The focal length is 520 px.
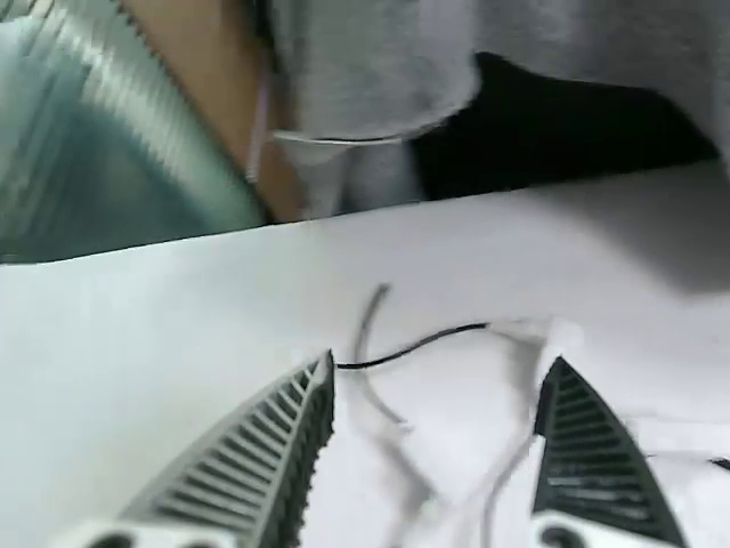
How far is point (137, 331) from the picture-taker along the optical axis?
0.443 m

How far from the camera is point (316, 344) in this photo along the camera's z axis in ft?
1.336

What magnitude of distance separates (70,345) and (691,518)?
47.3 cm

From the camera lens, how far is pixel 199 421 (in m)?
0.394

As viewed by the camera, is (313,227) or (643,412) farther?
(313,227)

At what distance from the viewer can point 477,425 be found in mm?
348

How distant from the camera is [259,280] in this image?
1.465 feet

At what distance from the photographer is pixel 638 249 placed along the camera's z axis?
38.5 centimetres

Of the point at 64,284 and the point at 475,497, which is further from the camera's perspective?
the point at 64,284

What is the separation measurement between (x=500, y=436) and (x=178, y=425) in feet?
0.779

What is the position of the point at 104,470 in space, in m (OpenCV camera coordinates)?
(-0.190, 0.151, 0.390)

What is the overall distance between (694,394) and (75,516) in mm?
431

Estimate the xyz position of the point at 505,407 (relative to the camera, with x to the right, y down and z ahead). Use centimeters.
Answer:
(10.0, 9.3, 34.9)

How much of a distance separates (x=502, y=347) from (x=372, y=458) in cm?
11.9

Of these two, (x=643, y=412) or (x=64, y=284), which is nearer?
(x=643, y=412)

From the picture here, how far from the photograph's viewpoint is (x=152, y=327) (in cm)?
44.2

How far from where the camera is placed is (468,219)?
1.422 feet

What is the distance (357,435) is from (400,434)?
1.37 inches

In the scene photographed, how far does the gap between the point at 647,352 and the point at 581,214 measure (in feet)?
0.402

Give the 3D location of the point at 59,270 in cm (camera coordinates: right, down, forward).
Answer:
(-28.2, 0.1, 49.2)

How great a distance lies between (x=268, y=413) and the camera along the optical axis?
0.345ft
